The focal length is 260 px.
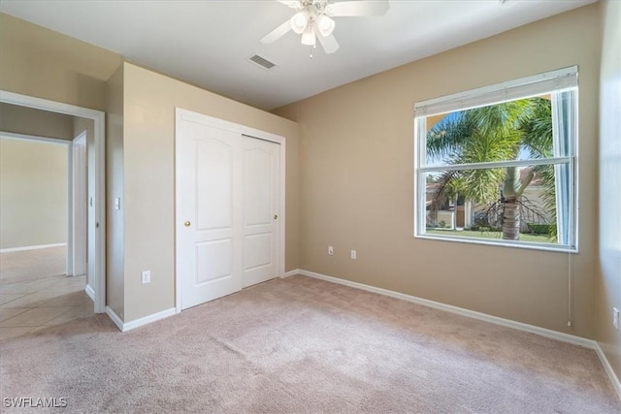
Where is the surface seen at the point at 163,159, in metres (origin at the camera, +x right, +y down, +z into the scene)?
(-1.52, -0.49, 2.65)

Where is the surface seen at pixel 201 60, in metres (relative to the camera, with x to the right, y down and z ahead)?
(-1.30, -1.74, 3.03)

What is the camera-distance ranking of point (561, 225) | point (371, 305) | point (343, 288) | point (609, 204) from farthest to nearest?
point (343, 288) → point (371, 305) → point (561, 225) → point (609, 204)

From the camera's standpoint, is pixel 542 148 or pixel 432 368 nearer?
pixel 432 368

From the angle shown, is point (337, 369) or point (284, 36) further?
point (284, 36)

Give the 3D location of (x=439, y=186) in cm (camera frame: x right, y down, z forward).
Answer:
(151, -24, 300)

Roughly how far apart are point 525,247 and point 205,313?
325 cm

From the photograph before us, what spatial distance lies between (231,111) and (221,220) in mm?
1401

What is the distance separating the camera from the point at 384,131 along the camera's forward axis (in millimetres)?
3268

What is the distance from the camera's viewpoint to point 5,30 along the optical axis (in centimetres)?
224

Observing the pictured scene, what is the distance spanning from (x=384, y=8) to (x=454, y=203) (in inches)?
84.3

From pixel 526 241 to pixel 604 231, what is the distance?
24.3 inches

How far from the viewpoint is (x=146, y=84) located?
250 centimetres

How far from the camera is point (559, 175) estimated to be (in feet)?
7.57

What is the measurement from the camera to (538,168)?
2.43m

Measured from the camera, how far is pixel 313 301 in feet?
10.2

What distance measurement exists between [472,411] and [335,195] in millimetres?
2747

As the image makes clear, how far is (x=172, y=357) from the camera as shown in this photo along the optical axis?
77.7 inches

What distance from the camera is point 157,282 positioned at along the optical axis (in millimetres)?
2623

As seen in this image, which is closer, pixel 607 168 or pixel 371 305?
pixel 607 168

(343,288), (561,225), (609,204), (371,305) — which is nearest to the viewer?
(609,204)

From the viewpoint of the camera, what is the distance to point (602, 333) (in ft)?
6.37

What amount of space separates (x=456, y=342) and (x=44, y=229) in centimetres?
887
